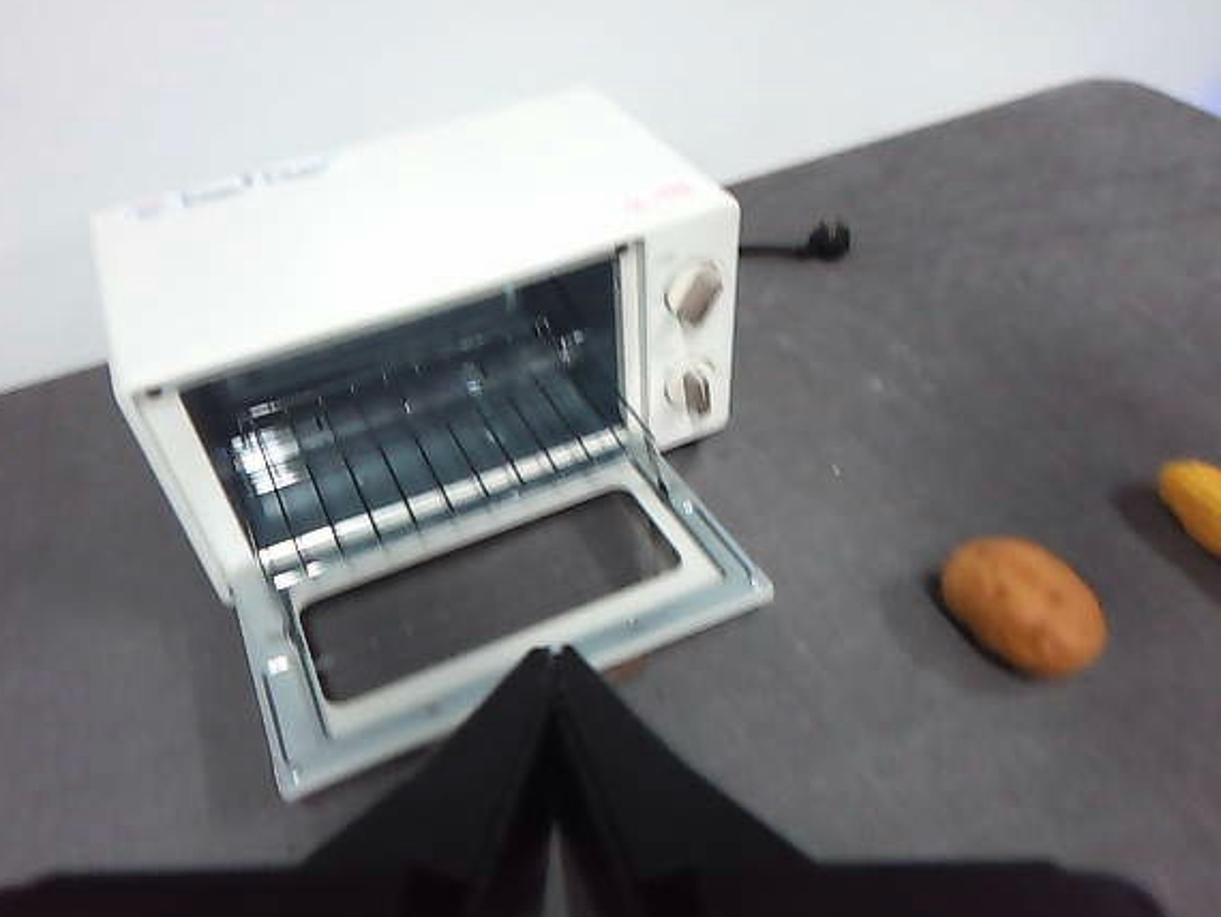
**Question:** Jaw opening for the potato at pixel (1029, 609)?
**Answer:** Approximately 63 mm.

